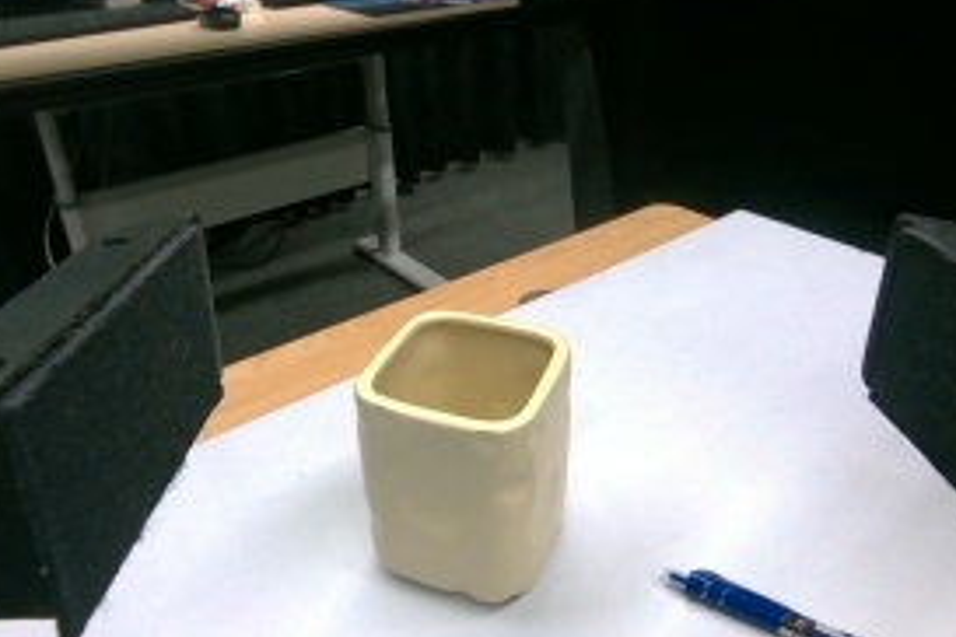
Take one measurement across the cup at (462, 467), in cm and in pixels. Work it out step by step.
Real size ~ 13.0 cm
Endpoints: (462, 313), (462, 596)
Size in the image = 596 - 313 = 283 px
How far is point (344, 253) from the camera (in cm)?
218.3
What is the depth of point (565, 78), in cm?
169.9
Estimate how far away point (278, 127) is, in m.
2.219
